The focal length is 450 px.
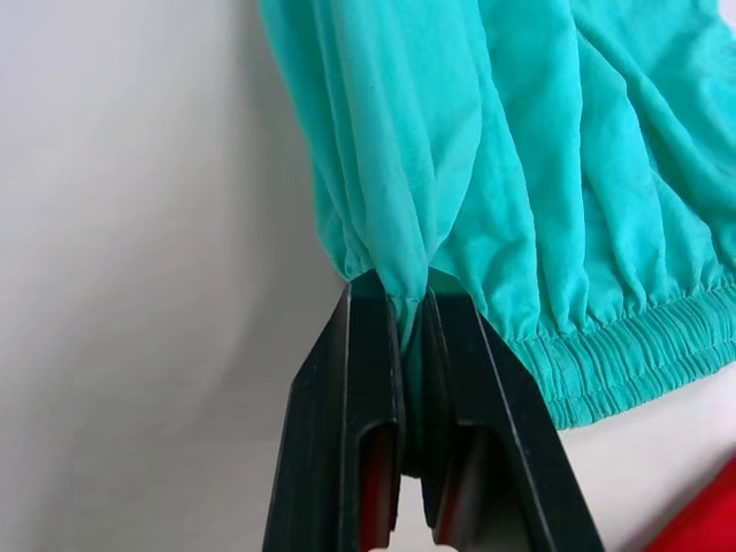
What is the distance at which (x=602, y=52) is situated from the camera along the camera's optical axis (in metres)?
0.159

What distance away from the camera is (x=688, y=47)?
0.168m

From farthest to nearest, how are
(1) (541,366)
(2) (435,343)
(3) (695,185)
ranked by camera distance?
(3) (695,185)
(1) (541,366)
(2) (435,343)

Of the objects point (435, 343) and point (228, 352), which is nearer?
point (435, 343)

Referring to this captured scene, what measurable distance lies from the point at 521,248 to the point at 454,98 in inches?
1.69

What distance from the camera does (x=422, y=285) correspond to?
0.075 m

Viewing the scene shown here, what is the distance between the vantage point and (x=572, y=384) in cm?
10.9

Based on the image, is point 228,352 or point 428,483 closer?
point 428,483

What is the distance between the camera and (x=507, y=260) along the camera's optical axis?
4.45 inches

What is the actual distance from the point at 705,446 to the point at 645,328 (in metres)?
0.046

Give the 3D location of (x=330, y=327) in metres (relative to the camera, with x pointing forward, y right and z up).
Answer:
(0.069, -0.006, -0.008)

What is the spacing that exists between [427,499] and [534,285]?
64 mm

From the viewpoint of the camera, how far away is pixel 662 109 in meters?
0.159

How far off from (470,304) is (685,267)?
0.105 metres

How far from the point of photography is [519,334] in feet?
0.365

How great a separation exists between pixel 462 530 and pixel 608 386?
6.9 centimetres

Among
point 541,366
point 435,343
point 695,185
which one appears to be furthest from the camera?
point 695,185

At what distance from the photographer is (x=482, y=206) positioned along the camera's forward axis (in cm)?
11.6

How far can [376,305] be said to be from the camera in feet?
0.228

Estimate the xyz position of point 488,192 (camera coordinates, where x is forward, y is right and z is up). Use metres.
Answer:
(0.118, 0.031, 0.021)

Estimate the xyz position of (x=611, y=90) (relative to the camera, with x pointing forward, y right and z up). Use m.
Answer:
(0.151, 0.082, 0.062)

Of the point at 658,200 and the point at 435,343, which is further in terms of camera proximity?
the point at 658,200
